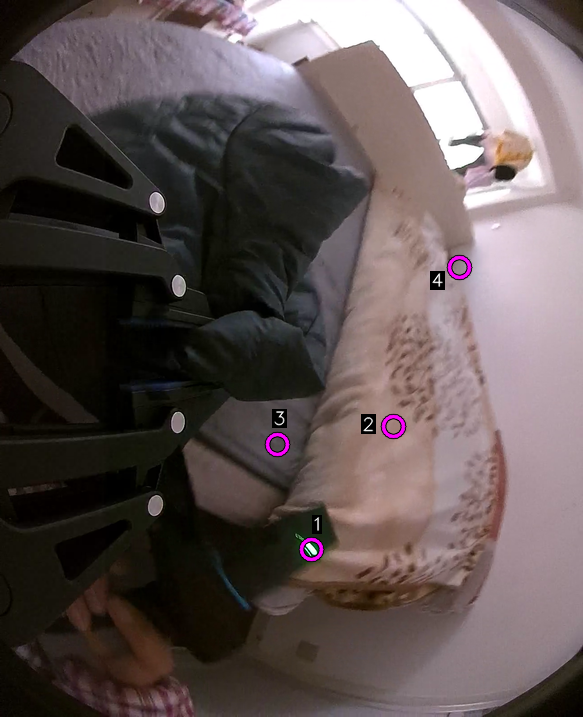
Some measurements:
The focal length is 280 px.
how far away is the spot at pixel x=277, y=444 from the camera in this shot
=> 38 centimetres
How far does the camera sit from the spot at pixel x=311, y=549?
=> 14 centimetres
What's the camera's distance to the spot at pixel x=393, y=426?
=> 52 centimetres
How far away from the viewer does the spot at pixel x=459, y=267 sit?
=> 164 centimetres
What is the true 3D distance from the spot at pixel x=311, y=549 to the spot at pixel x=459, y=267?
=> 204 centimetres
